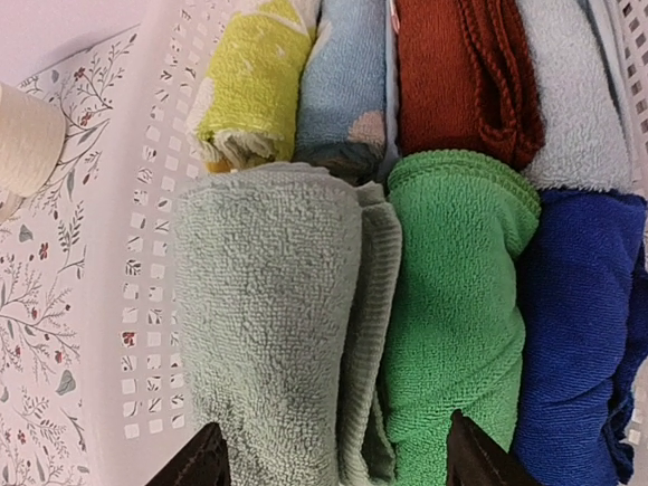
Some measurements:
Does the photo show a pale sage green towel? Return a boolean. True
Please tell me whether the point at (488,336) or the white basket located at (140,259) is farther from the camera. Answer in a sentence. Given the point at (488,336) and the white basket located at (140,259), the farther one from the lens is the white basket located at (140,259).
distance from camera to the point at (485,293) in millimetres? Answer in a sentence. The camera depth at the point at (485,293) is 122 mm.
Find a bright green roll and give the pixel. (454,304)
